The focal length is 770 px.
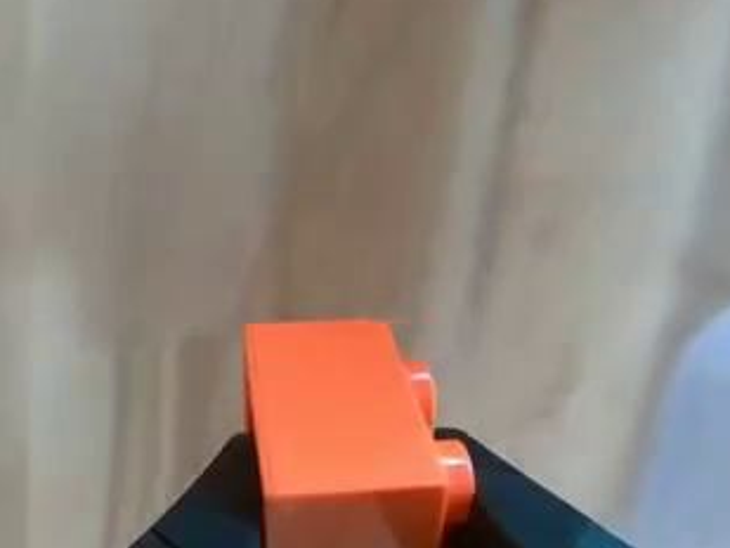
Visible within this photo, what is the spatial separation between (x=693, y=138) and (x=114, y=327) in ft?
0.416

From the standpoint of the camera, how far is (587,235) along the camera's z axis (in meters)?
0.171

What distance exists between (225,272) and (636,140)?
3.54 inches

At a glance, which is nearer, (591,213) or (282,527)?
(282,527)

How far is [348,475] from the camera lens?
81 millimetres

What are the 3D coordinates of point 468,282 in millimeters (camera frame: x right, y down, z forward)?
(21, 2, 165)

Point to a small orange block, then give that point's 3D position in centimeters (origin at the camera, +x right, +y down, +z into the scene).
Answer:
[336,440], at (-0.3, 1.9, 8.6)

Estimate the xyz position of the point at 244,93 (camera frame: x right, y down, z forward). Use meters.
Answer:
(-0.023, -0.033, 0.142)

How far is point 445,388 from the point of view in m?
0.169

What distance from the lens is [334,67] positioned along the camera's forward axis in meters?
0.147

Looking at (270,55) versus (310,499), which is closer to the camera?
(310,499)

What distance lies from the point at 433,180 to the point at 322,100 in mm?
28

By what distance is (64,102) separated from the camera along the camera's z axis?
13.3cm

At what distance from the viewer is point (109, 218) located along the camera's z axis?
0.458 feet

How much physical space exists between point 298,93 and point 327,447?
0.081 meters

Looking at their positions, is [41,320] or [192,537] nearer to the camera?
[192,537]

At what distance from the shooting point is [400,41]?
0.490 feet

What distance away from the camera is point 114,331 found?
0.474 feet
